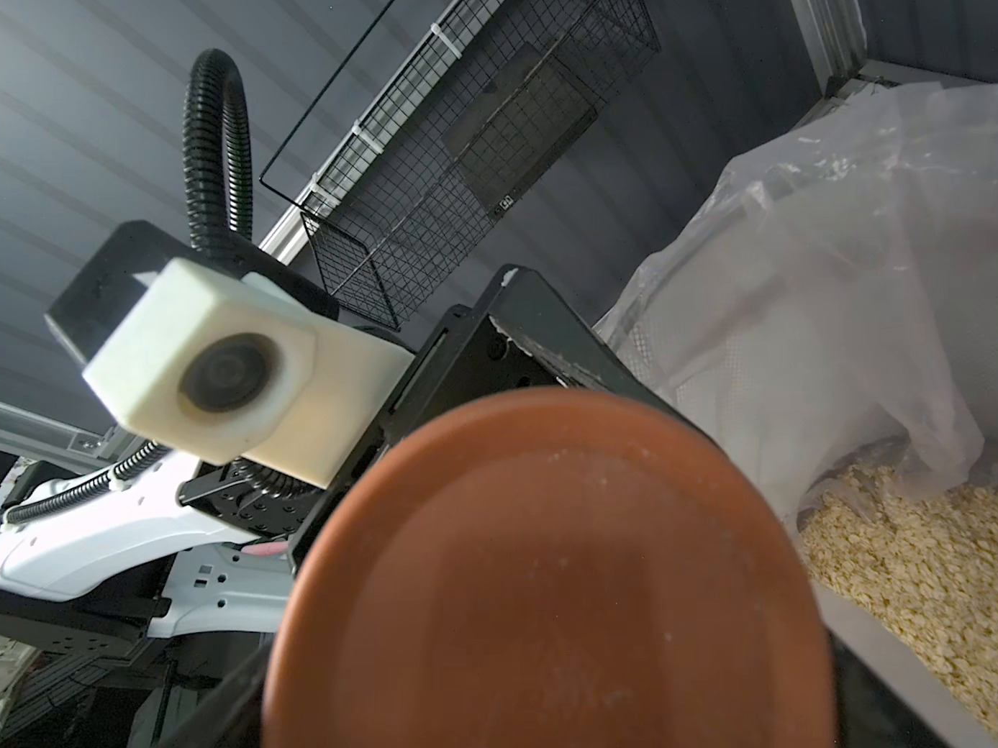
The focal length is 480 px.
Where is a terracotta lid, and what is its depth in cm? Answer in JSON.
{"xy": [555, 624], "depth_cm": 6.7}
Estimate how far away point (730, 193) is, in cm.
23.5
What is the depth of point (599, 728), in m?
0.064
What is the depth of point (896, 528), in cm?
36.1
